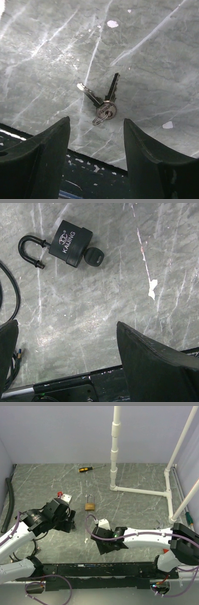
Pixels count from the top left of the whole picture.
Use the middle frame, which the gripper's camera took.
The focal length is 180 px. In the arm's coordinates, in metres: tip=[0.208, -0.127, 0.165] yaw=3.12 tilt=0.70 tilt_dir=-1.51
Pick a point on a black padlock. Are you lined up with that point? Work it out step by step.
Black padlock: at (71, 243)
Spot straight below the gripper: (77, 296)
Error right in the image ≈ -0.008 m
Error up in the image ≈ 0.081 m
Image right, in the arm's axes = (cos(yaw), sin(yaw)) = (cos(3.12), sin(3.12)) = (-1.000, 0.022)
Image up, in the arm's axes = (-sin(yaw), cos(yaw)) = (-0.022, -1.000)
Move = error right × image right + error up × image up = -0.008 × (-1.000, 0.022) + 0.081 × (-0.022, -1.000) = (0.006, -0.081) m
New position = tip + move = (0.208, -0.127) + (0.006, -0.081) = (0.214, -0.208) m
Length of the move = √(0.006² + (-0.081)²) = 0.081 m
Lined up (within 0.02 m)? 0.081 ≥ 0.02, so no
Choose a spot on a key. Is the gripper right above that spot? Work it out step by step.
Key: at (93, 257)
Spot straight below the gripper: (77, 296)
Error right in the image ≈ 0.025 m
Error up in the image ≈ 0.063 m
Image right, in the arm's axes = (cos(yaw), sin(yaw)) = (cos(3.12), sin(3.12)) = (-1.000, 0.022)
Image up, in the arm's axes = (-sin(yaw), cos(yaw)) = (-0.022, -1.000)
Move = error right × image right + error up × image up = 0.025 × (-1.000, 0.022) + 0.063 × (-0.022, -1.000) = (-0.026, -0.062) m
New position = tip + move = (0.208, -0.127) + (-0.026, -0.062) = (0.182, -0.189) m
Length of the move = √((-0.026)² + (-0.062)²) = 0.067 m
Lined up (within 0.02 m)? 0.067 ≥ 0.02, so no
